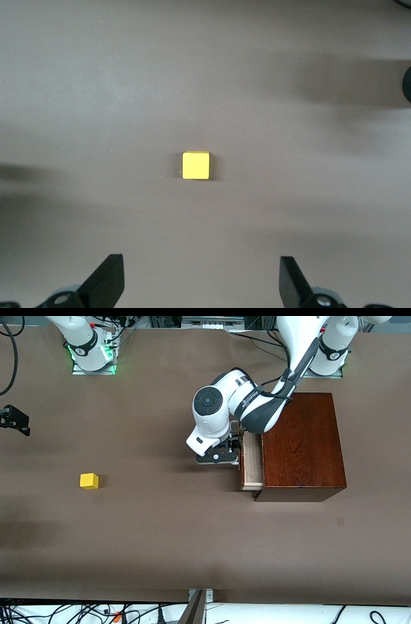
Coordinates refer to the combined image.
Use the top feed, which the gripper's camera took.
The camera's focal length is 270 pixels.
From the fingertips, how would one move along the gripper's axes to arrive at the yellow block @ (x=195, y=165) in inches? Number only. Count right and up and forward as positive. (-1.4, 0.8, 13.4)
